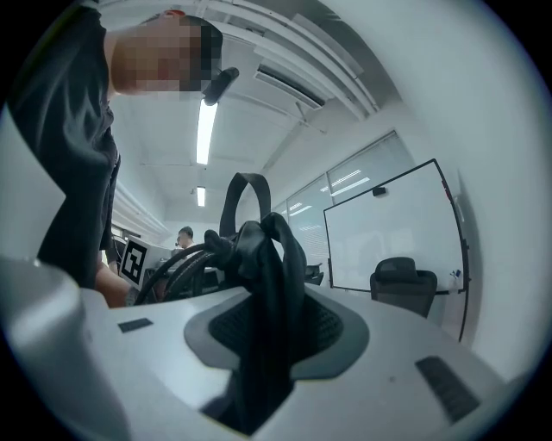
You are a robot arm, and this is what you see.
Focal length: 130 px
Q: What's the distance from my viewpoint to the surface at [280, 138]? Round it. Tell me briefly.
A: Roughly 2.3 m from the viewpoint.
Q: I want to know how far the surface at [293, 225] is from the camera. Round it. Tell me briefly.
A: I'd estimate 2.6 m.
Q: When you look at this photo, can you tell me which of the two, the surface at [276, 205] or the surface at [277, 309], is positioned farther away from the camera that took it? Tell me briefly.
A: The surface at [276, 205] is further.
Q: Who's farther from the camera here, the surface at [177, 186] or the surface at [237, 116]? Tell me briefly.
A: The surface at [177, 186] is deeper.
Q: How far does the camera sit from the surface at [314, 176]? Round it. Tell me briefly.
A: Its depth is about 2.1 m.
